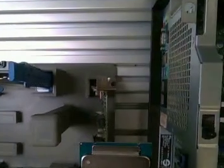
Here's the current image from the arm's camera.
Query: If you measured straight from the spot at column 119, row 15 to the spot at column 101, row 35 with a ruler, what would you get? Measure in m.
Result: 0.038
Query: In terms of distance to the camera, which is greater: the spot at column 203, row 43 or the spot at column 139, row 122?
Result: spot at column 139, row 122
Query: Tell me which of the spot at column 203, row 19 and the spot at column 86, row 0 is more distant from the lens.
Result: spot at column 86, row 0
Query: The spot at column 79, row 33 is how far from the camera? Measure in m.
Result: 0.364
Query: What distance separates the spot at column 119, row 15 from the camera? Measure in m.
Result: 0.363
